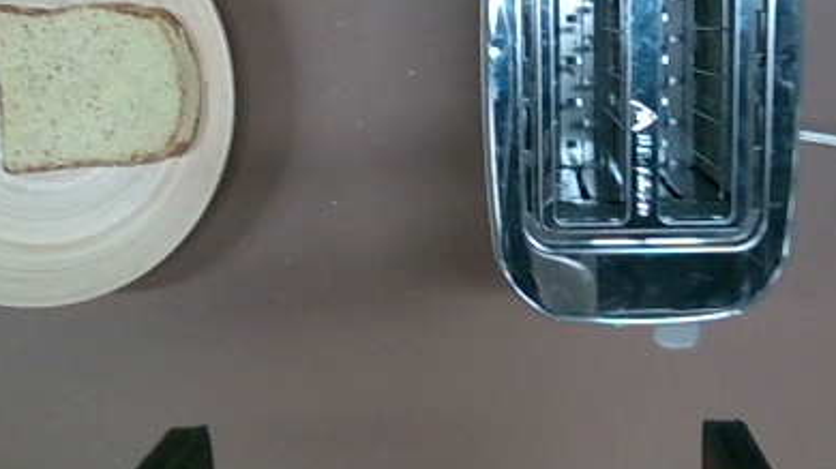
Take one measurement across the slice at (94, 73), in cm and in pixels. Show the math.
True span: about 11.3 cm
Opposite edges: (89, 4), (101, 166)
Span in the image = sqrt((101 - 89)^2 + (166 - 4)^2) = 162 px
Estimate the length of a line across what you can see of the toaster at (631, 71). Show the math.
True span: about 15.5 cm
Opposite edges: (483, 71), (798, 71)
Span in the image = 798 - 483 = 315 px
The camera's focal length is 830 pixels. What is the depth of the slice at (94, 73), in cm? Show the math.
Distance = focal length * true span / span in the image = 830 * 11.3 / 162 = 57.9 cm
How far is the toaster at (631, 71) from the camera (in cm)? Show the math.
Distance = focal length * true span / span in the image = 830 * 15.5 / 315 = 40.8 cm
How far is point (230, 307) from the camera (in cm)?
61.6
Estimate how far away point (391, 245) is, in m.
0.605
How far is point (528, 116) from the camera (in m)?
0.412
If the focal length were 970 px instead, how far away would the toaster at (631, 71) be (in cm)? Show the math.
Distance = focal length * true span / span in the image = 970 * 15.5 / 315 = 47.7 cm
